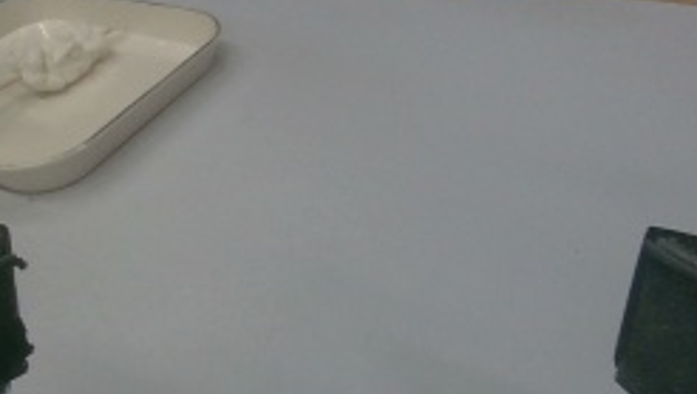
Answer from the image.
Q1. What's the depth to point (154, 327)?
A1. That's 18.6 centimeters.

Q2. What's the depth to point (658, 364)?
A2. That's 8.7 centimeters.

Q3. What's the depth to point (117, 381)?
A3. That's 17.1 centimeters.

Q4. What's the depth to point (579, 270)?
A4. That's 21.2 centimeters.

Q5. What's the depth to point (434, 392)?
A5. That's 17.4 centimeters.

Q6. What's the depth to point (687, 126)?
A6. That's 27.8 centimeters.

